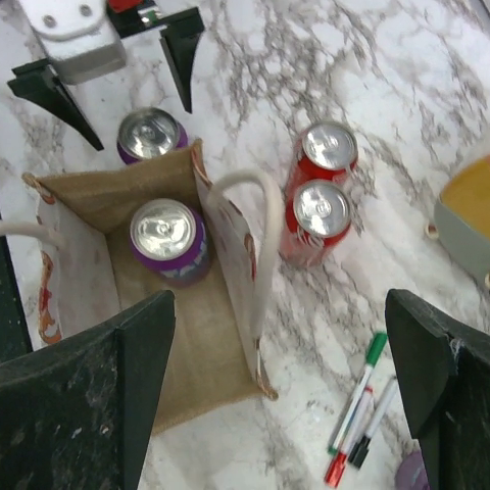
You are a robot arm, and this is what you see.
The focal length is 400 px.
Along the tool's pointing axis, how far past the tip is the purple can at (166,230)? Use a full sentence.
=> Depth-wise, along the approach, the purple can at (166,230) lies in front of the fingers by 0.150 m.
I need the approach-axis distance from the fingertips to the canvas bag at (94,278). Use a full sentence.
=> Looking down the gripper's axis, the fingertips are behind the canvas bag at (94,278) by 0.142 m.
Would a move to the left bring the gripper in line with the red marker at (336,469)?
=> nope
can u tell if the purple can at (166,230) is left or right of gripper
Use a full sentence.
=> With the gripper as reference, the purple can at (166,230) sits to the left.
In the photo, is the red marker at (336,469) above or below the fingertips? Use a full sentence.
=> The red marker at (336,469) appears below the fingertips in the photo.
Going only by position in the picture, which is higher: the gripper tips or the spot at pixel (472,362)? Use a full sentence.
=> In the picture, the gripper tips appear higher than the spot at pixel (472,362).
